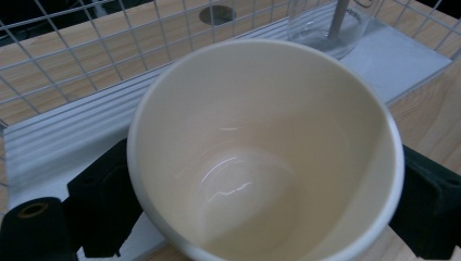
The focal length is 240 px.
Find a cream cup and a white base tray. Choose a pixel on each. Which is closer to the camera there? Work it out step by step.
Cream cup: pixel (261, 158), depth ≈ 13.0 cm
White base tray: pixel (65, 141), depth ≈ 18.8 cm
Compare the depths: 13.0 < 18.8
Closer: cream cup
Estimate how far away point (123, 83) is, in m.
0.223
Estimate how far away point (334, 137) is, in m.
0.094
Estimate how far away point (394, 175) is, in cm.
6.5
